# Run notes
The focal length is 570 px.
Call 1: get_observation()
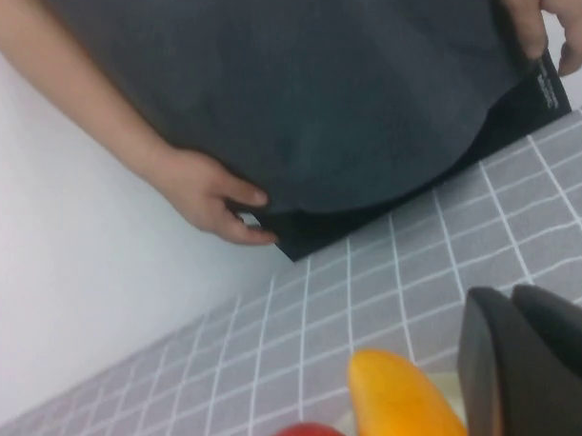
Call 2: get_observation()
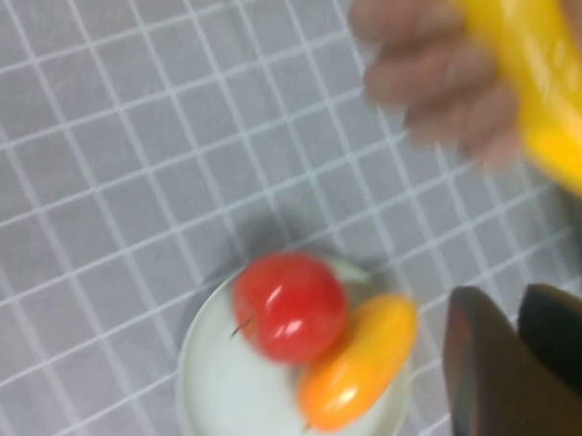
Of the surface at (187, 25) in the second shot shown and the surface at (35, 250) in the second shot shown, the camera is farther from the surface at (187, 25) in the second shot shown.
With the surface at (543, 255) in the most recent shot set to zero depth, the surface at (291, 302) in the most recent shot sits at -6.7 inches.
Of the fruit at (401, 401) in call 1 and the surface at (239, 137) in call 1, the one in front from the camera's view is the fruit at (401, 401) in call 1.
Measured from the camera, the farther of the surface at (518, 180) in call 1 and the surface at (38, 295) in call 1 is the surface at (38, 295) in call 1.
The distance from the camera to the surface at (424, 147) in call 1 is 20.2 inches.
